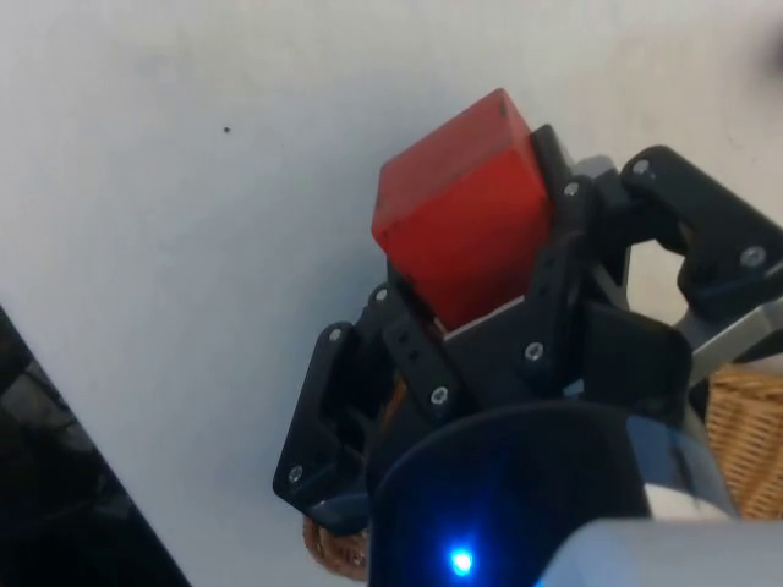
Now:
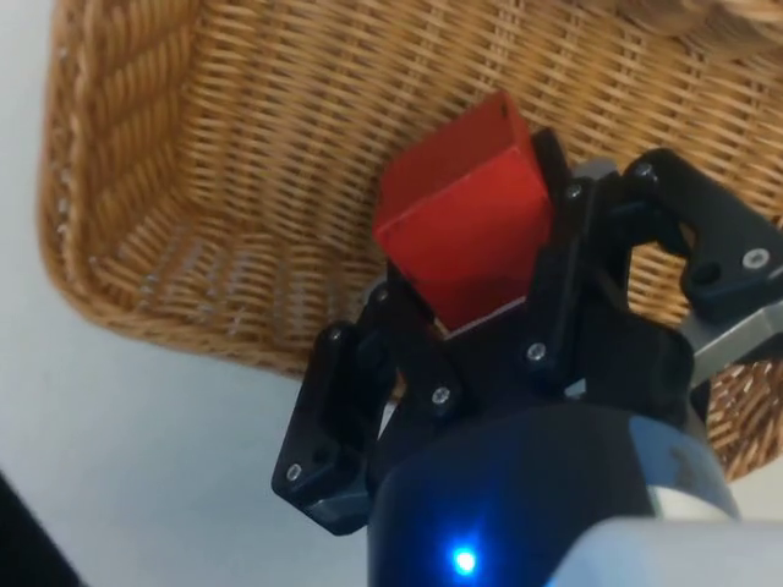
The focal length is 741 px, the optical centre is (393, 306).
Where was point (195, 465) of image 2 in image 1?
out of view
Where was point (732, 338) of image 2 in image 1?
moved
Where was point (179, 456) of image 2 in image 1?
out of view
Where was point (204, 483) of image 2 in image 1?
out of view
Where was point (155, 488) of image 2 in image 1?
out of view
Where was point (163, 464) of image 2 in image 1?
out of view
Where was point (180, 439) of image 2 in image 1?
out of view
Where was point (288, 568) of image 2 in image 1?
out of view
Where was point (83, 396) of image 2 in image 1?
out of view
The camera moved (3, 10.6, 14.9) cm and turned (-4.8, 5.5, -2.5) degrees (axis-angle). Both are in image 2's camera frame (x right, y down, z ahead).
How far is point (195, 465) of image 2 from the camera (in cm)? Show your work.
Match in image 1: out of view, so can't triangulate
Estimated depth ≈ 42.1 cm
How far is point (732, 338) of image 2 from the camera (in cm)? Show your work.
Match in image 1: it moved, so can't triangulate
Estimated depth ≈ 14.9 cm
